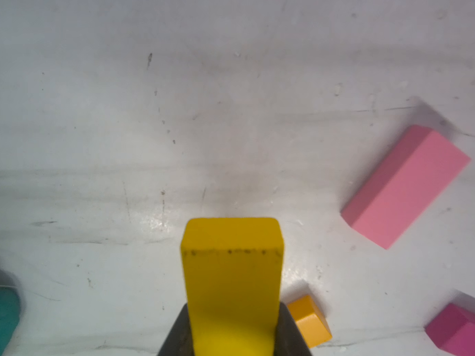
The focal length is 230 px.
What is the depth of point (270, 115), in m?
0.122
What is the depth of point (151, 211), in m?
0.142
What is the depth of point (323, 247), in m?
0.150
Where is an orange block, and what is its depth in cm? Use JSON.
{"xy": [304, 310], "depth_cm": 15.5}
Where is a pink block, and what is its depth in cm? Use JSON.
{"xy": [423, 163], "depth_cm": 11.6}
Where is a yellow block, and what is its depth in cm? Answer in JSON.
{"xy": [231, 250], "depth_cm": 6.8}
